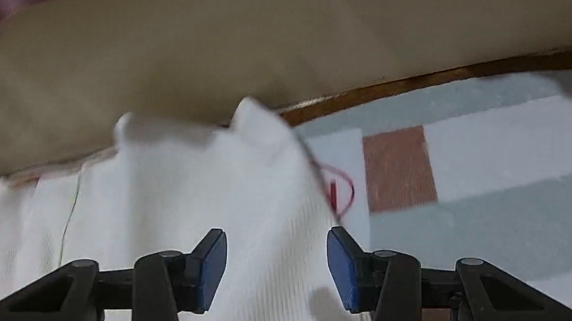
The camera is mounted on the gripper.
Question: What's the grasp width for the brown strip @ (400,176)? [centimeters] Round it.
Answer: It measures about 4 cm.

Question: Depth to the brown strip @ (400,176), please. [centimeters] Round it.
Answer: I'd say 23 cm.

